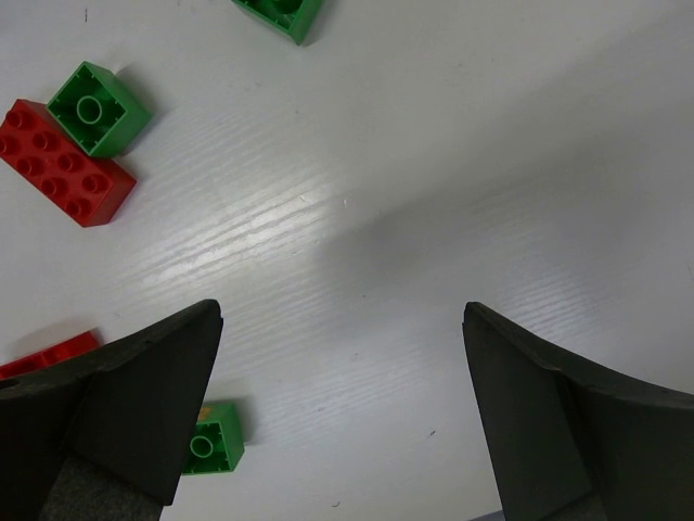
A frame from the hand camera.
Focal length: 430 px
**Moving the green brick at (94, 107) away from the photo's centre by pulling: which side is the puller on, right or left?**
left

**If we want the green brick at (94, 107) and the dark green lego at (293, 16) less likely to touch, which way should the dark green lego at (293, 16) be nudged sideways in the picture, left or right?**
right

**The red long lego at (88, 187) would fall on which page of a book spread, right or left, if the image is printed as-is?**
left

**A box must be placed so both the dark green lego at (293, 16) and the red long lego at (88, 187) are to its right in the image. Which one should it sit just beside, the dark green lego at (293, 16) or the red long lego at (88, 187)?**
the red long lego

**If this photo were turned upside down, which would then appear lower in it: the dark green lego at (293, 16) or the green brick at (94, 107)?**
the dark green lego

